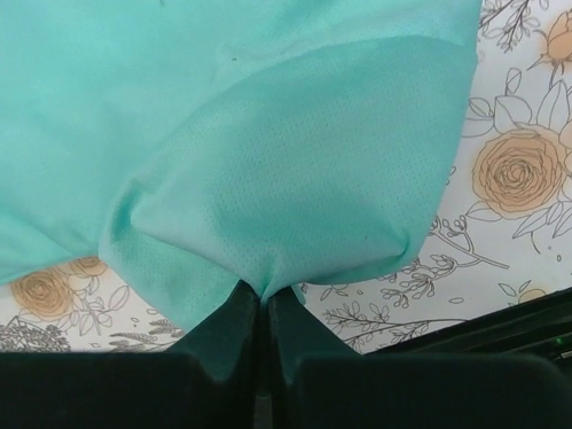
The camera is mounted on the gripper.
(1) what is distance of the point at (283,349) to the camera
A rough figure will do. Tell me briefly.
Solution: Depth: 8 centimeters.
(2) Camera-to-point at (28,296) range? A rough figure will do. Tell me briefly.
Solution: Close to 26 centimeters.
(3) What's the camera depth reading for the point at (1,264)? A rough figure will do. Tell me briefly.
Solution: 23 centimeters, roughly.
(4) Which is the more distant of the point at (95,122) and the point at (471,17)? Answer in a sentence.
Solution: The point at (95,122) is further away.
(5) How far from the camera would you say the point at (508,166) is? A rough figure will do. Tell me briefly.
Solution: Depth: 20 centimeters.
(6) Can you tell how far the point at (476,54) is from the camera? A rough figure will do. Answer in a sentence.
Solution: The depth is 19 centimeters.
